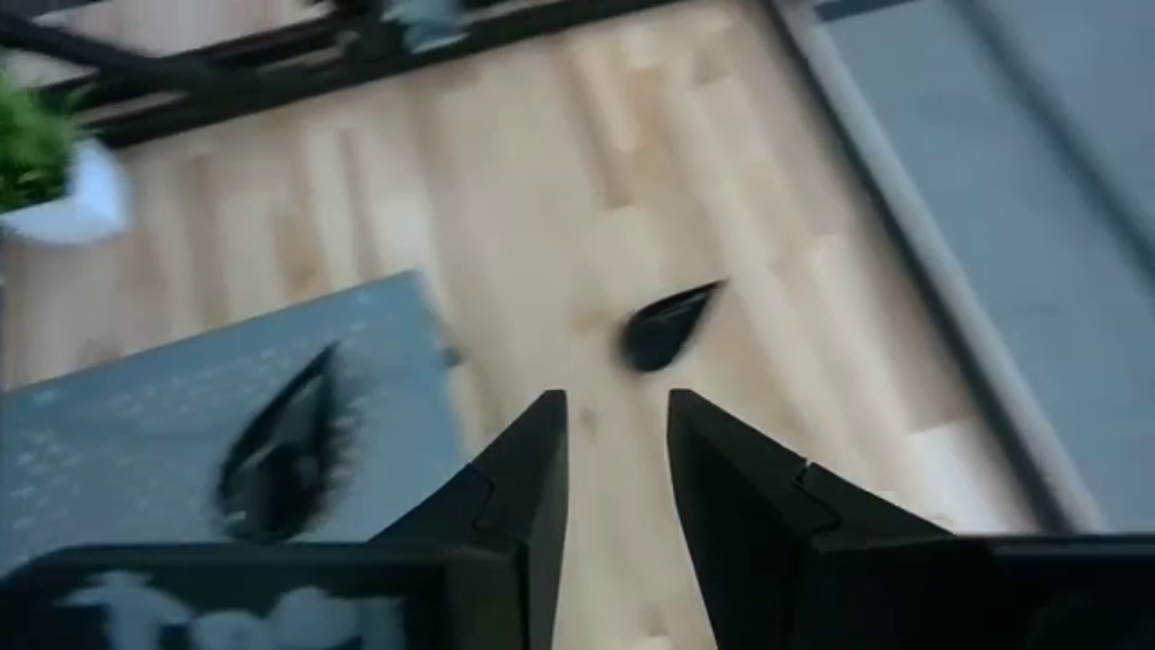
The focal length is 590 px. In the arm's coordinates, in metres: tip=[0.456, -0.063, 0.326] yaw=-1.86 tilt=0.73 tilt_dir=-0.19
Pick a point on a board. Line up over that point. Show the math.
Board: pixel (125, 434)
Going straight down, the gripper lands at: (629, 514)
Error right in the image ~ -0.253 m
Error up in the image ~ 0.028 m
Image right, in the arm's axes = (cos(yaw), sin(yaw)) = (cos(-1.86), sin(-1.86)) = (-0.285, -0.958)
Image up, in the arm's axes = (-sin(yaw), cos(yaw)) = (0.958, -0.285)
Move = error right * image right + error up * image up = -0.253 * (-0.285, -0.958) + 0.028 * (0.958, -0.285) = (0.099, 0.234) m
Goal = tip + move = (0.456, -0.063) + (0.099, 0.234) = (0.555, 0.171) m
Length of the move = sqrt(0.099**2 + 0.234**2) = 0.254 m
Lined up to begin with (within 0.02 m)? 0.254 >= 0.02, so no
